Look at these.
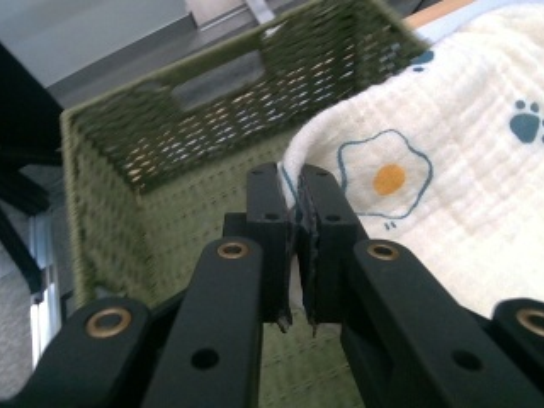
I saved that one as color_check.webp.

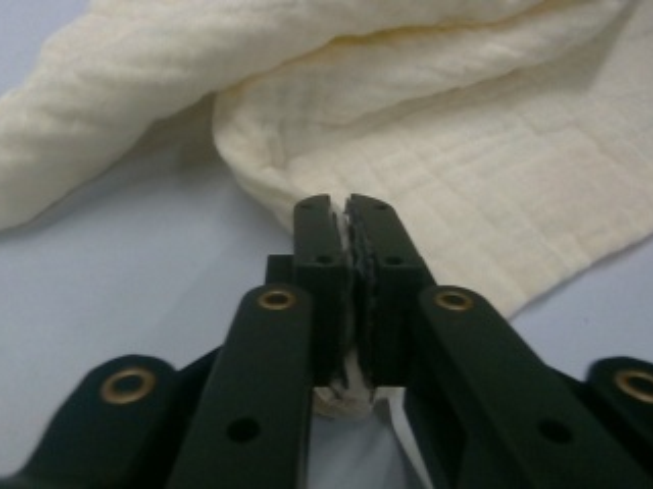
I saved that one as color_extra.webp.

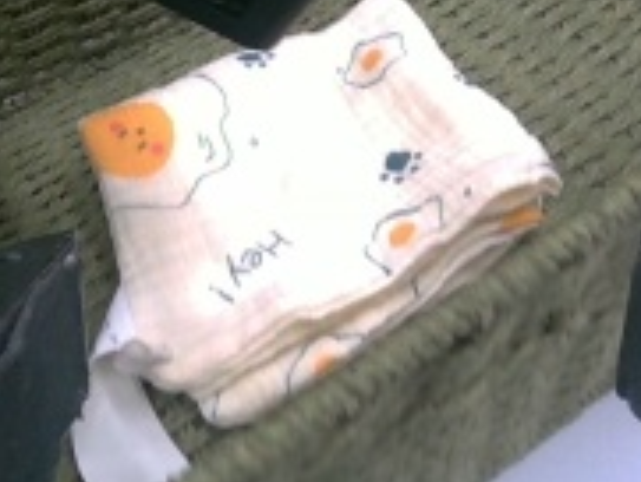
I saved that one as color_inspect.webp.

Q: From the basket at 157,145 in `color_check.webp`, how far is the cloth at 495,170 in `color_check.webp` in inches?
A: 11.4
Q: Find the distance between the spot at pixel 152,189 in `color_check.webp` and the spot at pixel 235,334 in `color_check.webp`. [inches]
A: 13.5
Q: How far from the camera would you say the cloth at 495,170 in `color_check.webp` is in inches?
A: 5.5
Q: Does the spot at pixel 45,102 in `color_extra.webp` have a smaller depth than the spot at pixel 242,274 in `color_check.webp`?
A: no
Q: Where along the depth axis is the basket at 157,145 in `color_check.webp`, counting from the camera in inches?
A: 13.7
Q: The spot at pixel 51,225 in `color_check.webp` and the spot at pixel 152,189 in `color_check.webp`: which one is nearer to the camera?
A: spot at pixel 152,189 in `color_check.webp`
